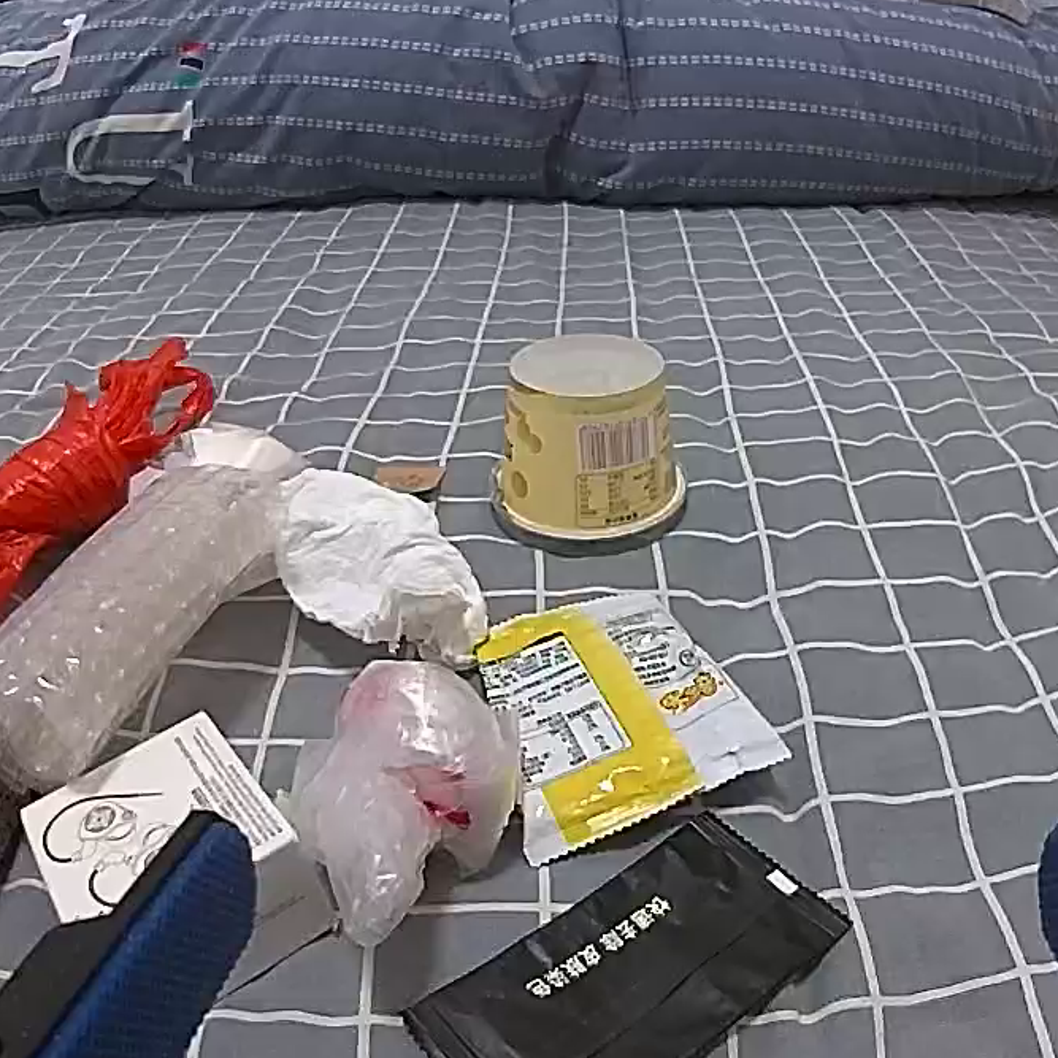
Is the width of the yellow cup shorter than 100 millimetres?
Yes.
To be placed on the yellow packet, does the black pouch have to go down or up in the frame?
Up.
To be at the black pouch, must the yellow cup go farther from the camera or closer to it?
Closer.
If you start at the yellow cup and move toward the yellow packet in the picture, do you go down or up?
Down.
